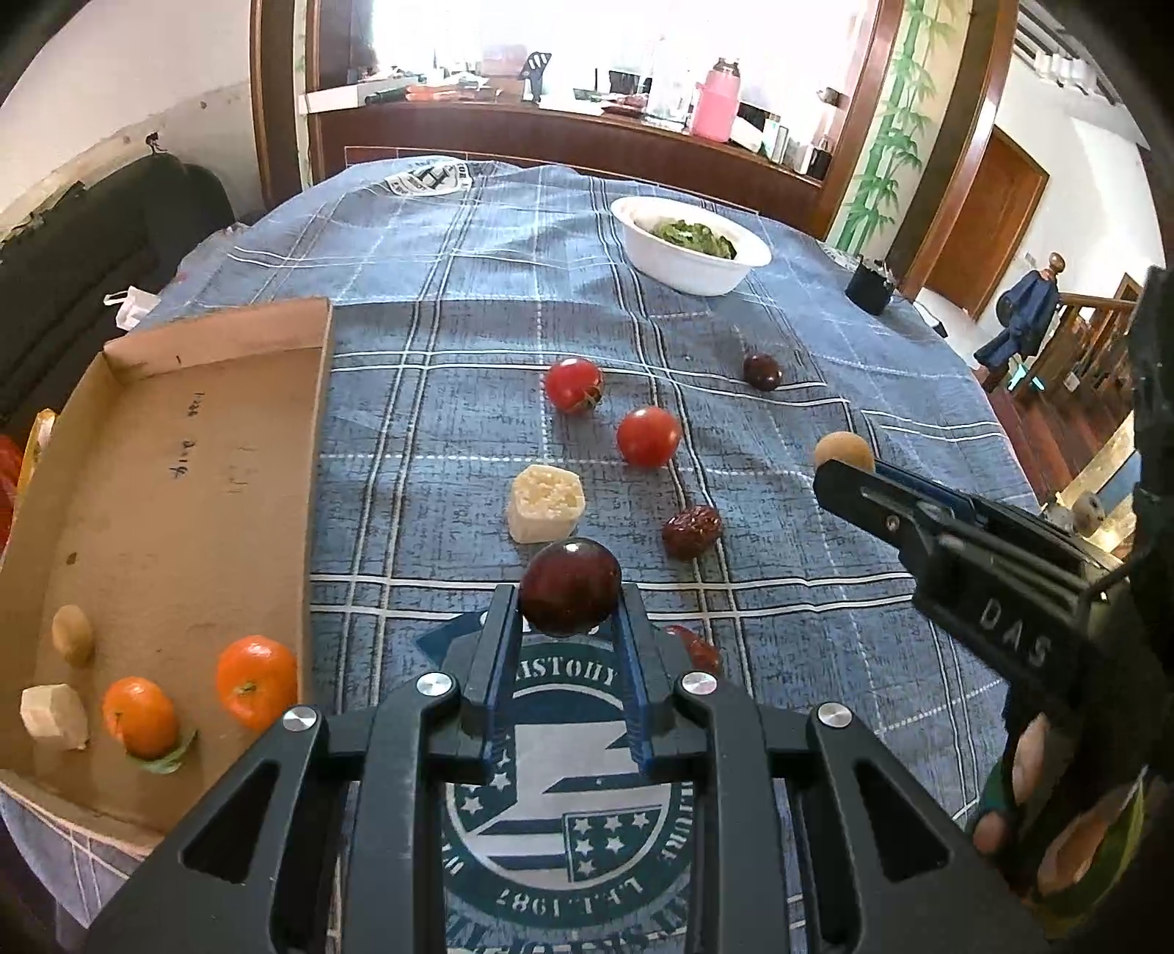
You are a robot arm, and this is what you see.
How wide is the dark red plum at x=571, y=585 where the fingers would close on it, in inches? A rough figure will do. 1in.
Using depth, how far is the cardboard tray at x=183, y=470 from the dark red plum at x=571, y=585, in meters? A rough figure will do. 0.23m.
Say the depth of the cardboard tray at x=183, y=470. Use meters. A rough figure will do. 0.19m.
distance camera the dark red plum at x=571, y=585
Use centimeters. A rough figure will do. 11cm.
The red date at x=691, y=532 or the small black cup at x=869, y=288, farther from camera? The small black cup.
